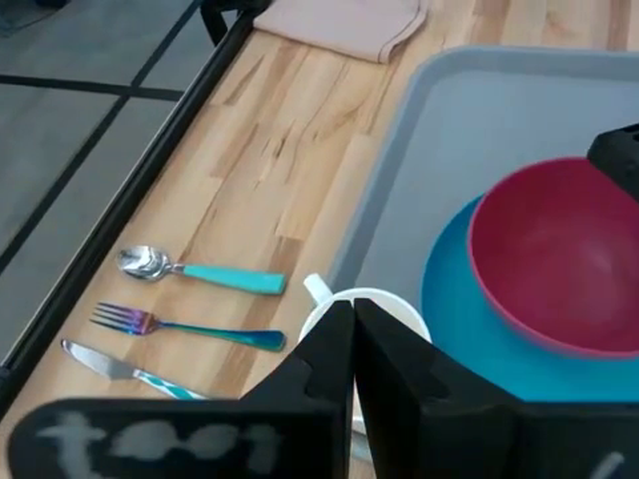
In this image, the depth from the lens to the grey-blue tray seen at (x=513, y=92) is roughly 19 inches.
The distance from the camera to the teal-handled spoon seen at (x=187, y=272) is 17 inches.
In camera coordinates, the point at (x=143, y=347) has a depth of 17 inches.
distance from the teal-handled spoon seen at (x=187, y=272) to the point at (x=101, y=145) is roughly 74 inches
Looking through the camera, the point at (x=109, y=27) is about 103 inches away.
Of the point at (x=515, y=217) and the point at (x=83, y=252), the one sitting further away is the point at (x=83, y=252).
